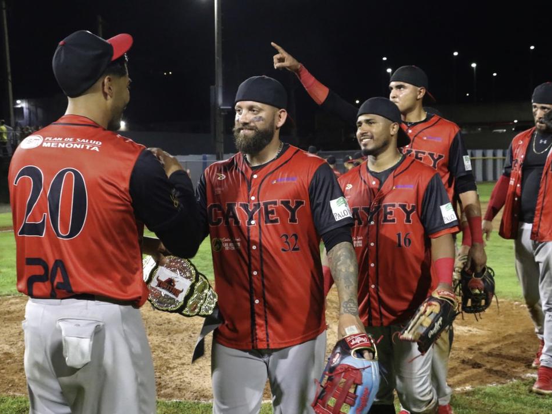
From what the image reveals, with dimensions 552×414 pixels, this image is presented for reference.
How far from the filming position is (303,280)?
3355mm

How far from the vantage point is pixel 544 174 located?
5787 millimetres

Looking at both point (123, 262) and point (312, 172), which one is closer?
point (123, 262)

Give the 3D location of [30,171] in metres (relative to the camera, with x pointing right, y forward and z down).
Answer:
(-1.02, 2.59, -0.15)

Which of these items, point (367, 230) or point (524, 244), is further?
point (524, 244)

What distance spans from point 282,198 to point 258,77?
80cm

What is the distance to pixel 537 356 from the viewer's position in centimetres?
598

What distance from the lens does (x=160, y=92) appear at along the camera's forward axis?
56.0 metres

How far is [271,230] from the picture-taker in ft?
11.0

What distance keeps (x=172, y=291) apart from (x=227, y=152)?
40.0 meters

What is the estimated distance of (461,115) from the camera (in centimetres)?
5860

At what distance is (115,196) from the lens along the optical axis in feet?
8.38

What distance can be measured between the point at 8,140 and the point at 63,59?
28269mm

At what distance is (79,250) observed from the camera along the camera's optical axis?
2.55 m

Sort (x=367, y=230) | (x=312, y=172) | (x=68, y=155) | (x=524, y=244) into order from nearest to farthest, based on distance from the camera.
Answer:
(x=68, y=155) < (x=312, y=172) < (x=367, y=230) < (x=524, y=244)

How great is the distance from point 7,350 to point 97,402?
485 cm

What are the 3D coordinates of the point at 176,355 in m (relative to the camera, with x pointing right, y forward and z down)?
(-1.04, 6.49, 1.56)

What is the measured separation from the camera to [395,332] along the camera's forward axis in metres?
4.07

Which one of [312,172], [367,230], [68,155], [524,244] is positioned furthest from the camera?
[524,244]

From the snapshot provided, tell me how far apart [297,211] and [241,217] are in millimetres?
319

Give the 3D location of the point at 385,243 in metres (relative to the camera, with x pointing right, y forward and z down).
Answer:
(0.73, 4.11, 0.24)

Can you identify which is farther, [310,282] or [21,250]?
[310,282]

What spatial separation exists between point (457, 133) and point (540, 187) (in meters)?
1.44
